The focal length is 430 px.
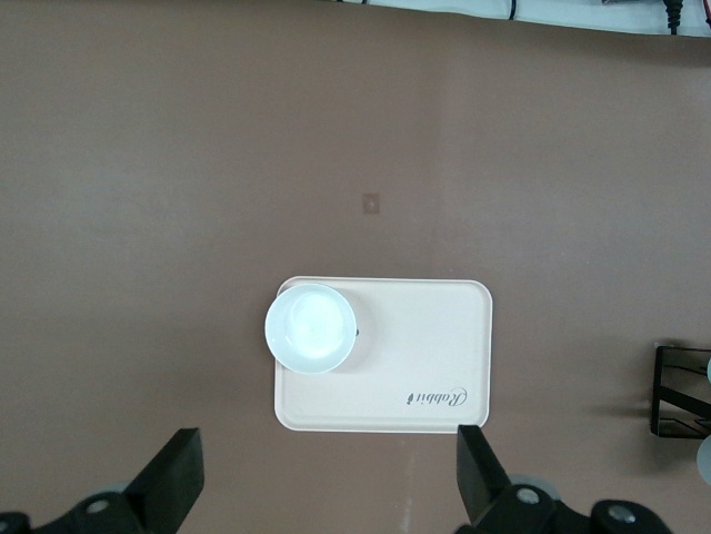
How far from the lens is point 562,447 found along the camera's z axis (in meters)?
0.62

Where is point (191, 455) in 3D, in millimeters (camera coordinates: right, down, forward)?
(-55, 60, 141)

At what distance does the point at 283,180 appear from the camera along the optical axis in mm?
612

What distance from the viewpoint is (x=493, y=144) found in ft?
2.02

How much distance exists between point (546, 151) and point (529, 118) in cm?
5.3

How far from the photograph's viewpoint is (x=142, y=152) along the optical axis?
1.997 ft

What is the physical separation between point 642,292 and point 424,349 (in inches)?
12.96

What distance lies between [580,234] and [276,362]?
0.47 m

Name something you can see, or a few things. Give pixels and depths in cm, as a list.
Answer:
- rack [676,391]: 58.8 cm
- bowl [311,327]: 59.9 cm
- tray [428,367]: 61.8 cm

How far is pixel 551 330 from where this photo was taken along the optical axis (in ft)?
2.04

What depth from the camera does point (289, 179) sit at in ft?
2.01

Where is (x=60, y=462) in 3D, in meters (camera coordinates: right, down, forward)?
(-0.430, 0.274, 0.614)

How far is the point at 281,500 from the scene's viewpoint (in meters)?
0.62

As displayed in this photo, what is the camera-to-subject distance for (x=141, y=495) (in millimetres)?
113

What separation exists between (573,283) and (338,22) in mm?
503
